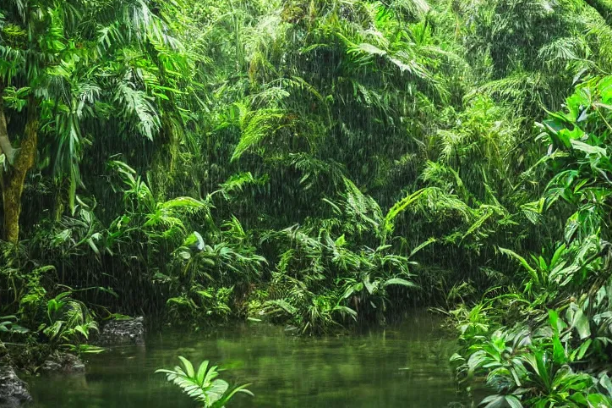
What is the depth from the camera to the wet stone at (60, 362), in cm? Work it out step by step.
Edge pixels: (40, 365), (85, 364)
Real span across the view ≈ 38.1 cm
Apparent span = √((85 - 40)² + (365 - 364)²) = 45 px
Focal length ≈ 770 px
Depth = focal length · real span / apparent span = 770 · 38.1 / 45 = 651.9 cm
